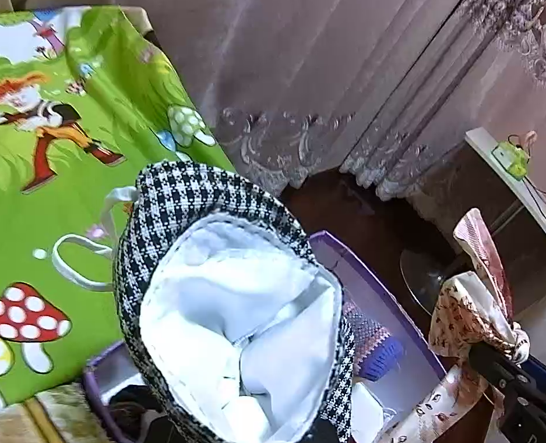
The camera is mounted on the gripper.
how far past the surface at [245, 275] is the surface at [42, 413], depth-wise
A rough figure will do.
The surface at [42, 413] is farther from the camera than the surface at [245, 275] by 3 inches.

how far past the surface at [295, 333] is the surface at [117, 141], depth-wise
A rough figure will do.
The surface at [117, 141] is farther from the camera than the surface at [295, 333] by 11 inches.

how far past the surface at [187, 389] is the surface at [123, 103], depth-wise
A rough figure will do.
The surface at [123, 103] is farther from the camera than the surface at [187, 389] by 13 inches.

